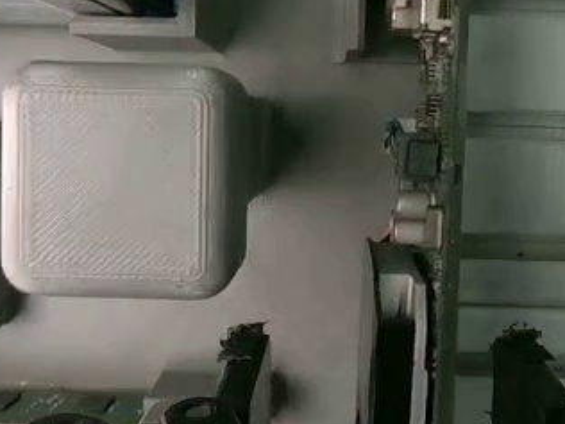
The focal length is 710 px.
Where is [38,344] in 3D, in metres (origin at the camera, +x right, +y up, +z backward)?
(-0.078, -0.042, -0.237)

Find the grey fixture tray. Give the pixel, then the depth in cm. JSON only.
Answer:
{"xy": [294, 247], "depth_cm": 22.8}

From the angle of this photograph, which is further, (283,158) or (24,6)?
(283,158)

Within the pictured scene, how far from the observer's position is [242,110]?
0.093 metres

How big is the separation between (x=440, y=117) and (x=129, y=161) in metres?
0.085

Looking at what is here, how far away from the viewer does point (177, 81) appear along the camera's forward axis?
0.275ft

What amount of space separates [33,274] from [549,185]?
17.8cm

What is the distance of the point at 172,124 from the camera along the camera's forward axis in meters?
0.084

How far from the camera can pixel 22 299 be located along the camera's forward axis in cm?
23.5

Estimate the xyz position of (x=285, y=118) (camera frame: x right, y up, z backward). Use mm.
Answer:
(1, 29, -222)

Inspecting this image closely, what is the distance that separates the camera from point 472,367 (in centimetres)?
23.3

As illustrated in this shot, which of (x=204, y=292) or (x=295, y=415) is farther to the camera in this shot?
(x=295, y=415)

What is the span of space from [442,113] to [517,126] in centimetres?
8.3

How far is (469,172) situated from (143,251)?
159 millimetres

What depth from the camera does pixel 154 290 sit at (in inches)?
3.44

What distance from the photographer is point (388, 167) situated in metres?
0.222

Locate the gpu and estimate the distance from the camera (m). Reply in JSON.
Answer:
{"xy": [417, 228], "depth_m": 0.152}

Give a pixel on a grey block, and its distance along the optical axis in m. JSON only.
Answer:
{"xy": [122, 178], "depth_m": 0.085}

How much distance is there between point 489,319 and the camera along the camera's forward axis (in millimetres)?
230

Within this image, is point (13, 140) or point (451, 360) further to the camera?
point (451, 360)
